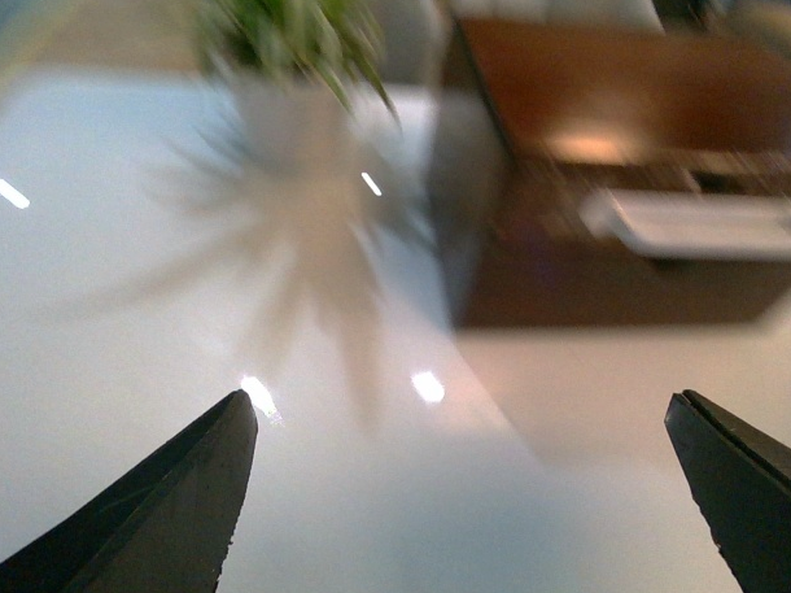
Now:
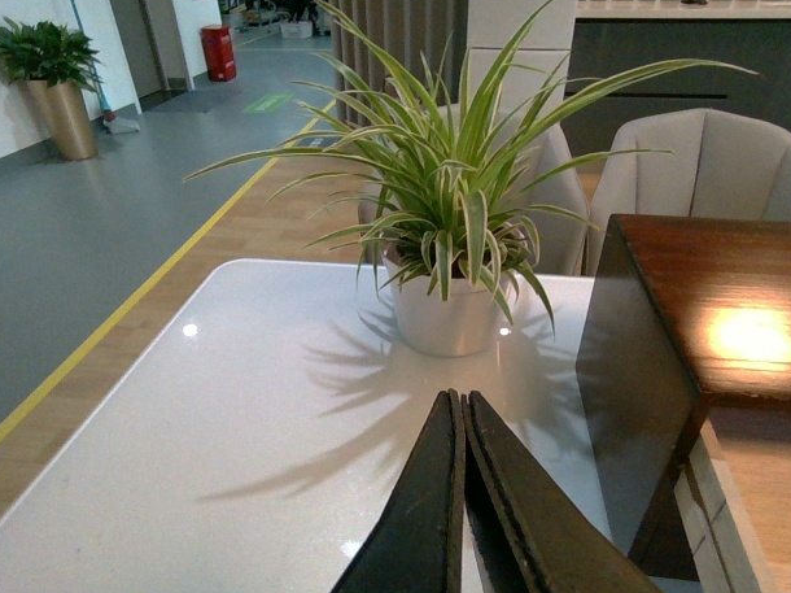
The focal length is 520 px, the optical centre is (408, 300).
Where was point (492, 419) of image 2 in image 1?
on the gripper
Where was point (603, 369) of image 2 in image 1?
[442, 168]
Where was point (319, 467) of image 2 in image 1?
[164, 278]
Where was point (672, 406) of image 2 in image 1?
[492, 177]
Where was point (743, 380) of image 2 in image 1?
[550, 147]
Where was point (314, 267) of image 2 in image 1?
[139, 80]
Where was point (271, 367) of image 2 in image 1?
[98, 185]
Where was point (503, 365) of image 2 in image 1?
[352, 177]
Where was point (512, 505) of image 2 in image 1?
on the gripper
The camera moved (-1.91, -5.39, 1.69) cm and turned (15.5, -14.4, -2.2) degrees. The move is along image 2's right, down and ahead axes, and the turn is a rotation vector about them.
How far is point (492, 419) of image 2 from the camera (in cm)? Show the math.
In image 1: it moves with the camera, so can't triangulate
Estimated depth: about 8.9 cm
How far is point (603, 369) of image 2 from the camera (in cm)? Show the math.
In image 1: (442, 168)
Lens distortion: small
Corrected for the turn = (442, 168) rotated by (-15.5, 14.4, 2.2) degrees = (578, 313)
Shift in y = 313 - 369 = -56 px
Pixels from centre = 313 - 300 = 13 px
Depth = (focal length * move down - pixels from centre * move ahead) / shift = (520 * (-5.39) - 13 * 1.69) / (-56) = (-2802.8 - 21.97) / (-56) = -2824.77 / (-56) = 50.4 cm
